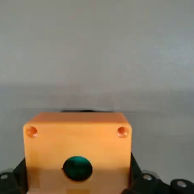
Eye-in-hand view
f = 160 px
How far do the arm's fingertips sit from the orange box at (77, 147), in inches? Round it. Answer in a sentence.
The distance separating the orange box at (77, 147) from the fingertips is 2 inches.

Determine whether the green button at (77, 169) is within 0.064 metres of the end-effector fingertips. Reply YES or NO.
YES

